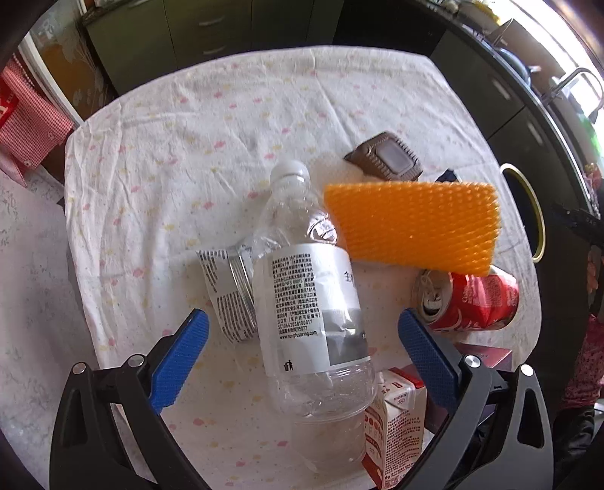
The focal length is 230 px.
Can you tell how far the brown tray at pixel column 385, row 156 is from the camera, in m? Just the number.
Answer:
0.194
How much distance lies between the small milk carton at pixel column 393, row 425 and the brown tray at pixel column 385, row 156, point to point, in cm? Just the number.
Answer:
22.5
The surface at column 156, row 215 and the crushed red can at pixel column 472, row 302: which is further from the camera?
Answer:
surface at column 156, row 215
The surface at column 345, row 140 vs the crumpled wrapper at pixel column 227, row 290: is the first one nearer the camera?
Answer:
nope
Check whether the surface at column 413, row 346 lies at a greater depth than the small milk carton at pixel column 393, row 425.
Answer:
nope
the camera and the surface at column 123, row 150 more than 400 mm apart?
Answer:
nope
